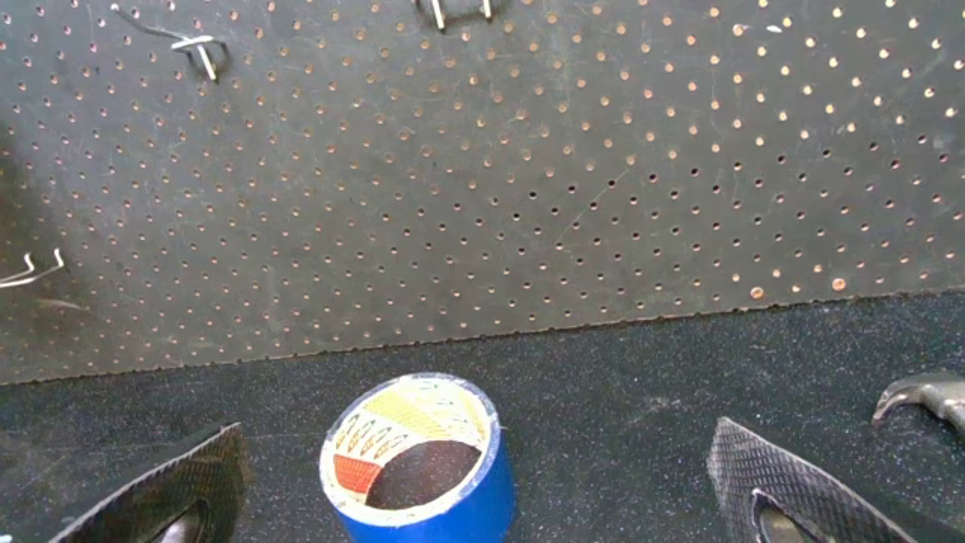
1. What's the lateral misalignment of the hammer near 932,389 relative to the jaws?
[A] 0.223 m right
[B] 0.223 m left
[A] 0.223 m right
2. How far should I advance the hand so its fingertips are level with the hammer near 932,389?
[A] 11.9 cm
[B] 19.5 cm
[A] 11.9 cm
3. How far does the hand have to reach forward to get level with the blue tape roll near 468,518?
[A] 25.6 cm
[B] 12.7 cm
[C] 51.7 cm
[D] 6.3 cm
[D] 6.3 cm
